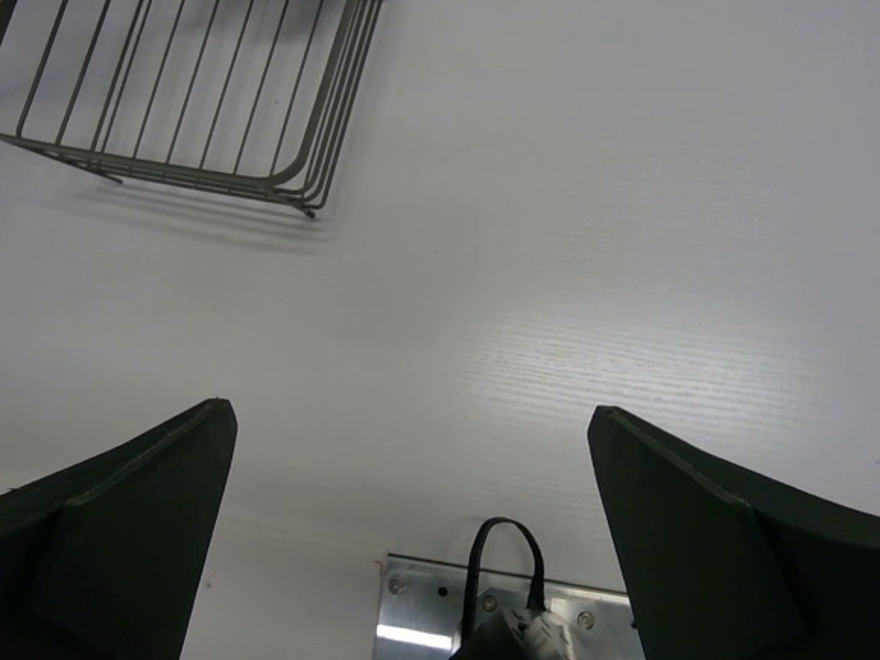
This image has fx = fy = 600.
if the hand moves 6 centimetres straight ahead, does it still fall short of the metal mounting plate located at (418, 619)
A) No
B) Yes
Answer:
A) No
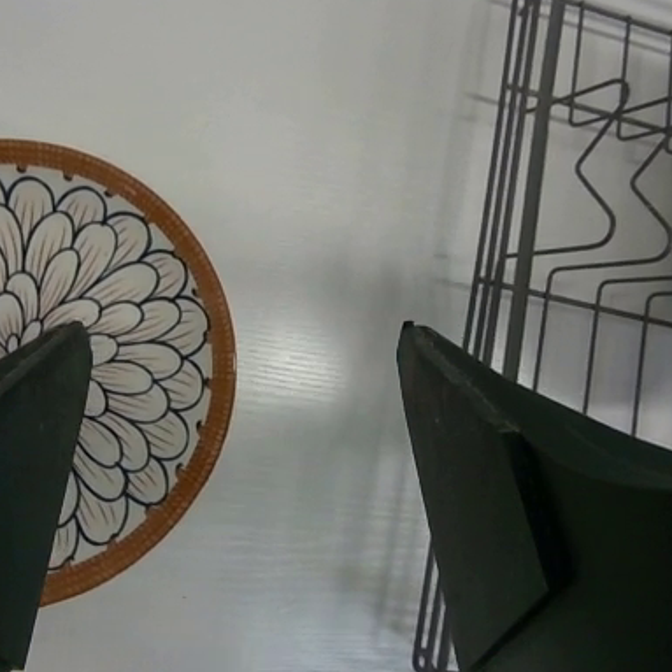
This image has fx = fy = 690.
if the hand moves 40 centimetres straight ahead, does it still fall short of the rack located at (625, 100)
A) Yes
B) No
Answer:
B) No
